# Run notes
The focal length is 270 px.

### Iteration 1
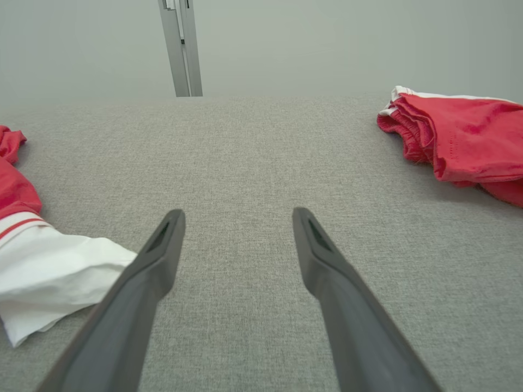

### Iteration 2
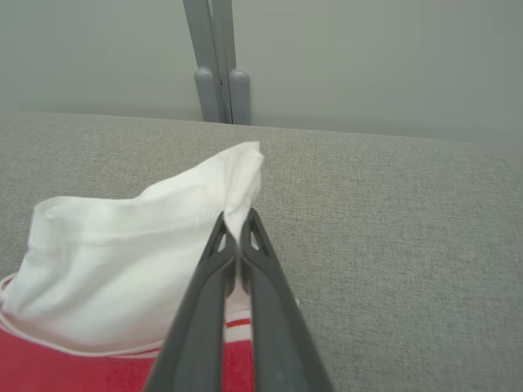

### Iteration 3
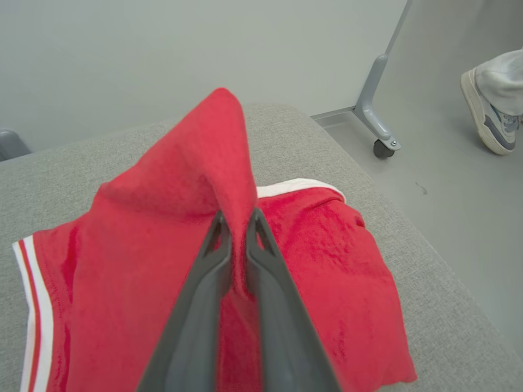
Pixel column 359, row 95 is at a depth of 33.2in.
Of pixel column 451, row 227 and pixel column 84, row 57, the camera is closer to pixel column 84, row 57.
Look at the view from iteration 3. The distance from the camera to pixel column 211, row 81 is 24.4in.
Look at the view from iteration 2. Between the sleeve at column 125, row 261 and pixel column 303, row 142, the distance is 7.8in.
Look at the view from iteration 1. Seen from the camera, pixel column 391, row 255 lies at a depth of 8.0in.
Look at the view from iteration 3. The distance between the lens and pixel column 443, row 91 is 45.8in.
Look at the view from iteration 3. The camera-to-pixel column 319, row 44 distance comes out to 26.7in.
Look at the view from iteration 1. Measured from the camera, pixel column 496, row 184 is 9.4in away.
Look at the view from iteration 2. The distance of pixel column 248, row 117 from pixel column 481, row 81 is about 16.0in.
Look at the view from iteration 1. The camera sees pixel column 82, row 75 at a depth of 26.8in.
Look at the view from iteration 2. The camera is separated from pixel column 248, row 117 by 23.4in.
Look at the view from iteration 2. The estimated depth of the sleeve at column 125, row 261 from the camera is 4.4in.
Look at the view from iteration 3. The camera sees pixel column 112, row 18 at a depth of 17.4in.
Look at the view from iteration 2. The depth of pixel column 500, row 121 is 20.7in.
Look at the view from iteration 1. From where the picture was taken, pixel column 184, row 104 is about 15.4in away.
